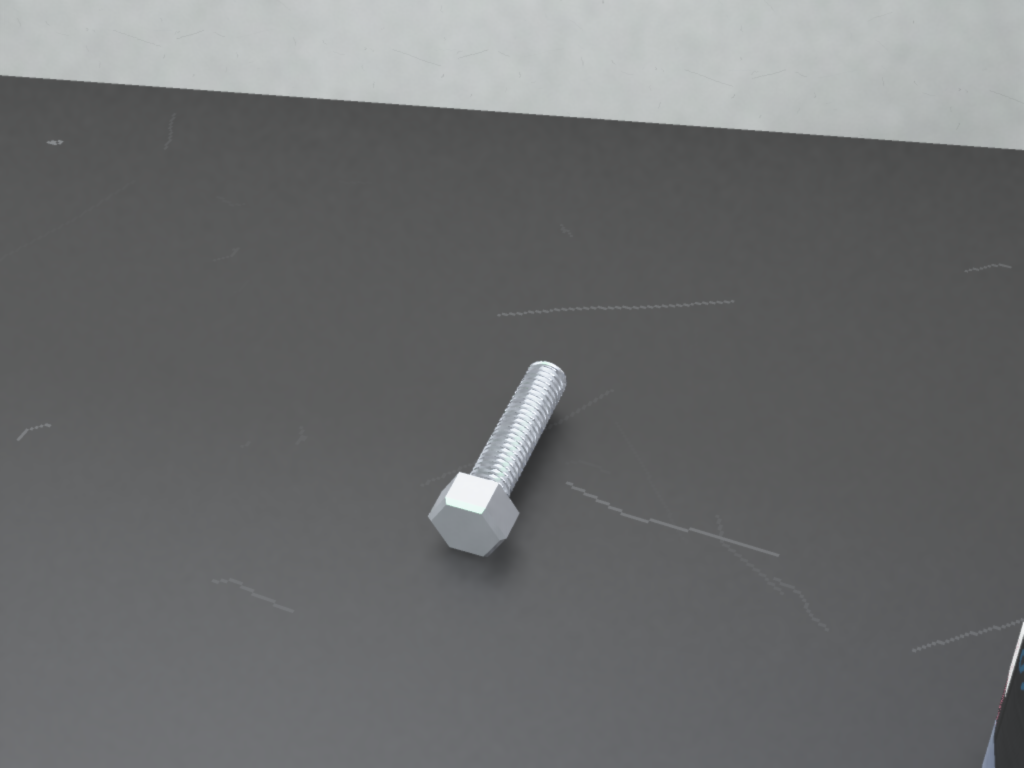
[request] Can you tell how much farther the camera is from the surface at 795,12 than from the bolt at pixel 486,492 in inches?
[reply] By about 2.9 inches.
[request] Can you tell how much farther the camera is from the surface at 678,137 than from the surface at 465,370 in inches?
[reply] By about 2.1 inches.
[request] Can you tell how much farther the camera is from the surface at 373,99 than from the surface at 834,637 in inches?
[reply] By about 4.4 inches.
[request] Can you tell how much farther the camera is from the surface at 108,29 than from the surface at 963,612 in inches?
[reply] By about 4.2 inches.
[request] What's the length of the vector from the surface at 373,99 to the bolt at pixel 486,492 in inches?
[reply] Just about 5.4 inches.
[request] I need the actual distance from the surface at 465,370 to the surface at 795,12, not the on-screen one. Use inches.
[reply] Approximately 4.2 inches.
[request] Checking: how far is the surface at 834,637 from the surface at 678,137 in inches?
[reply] I'd say 5.5 inches.
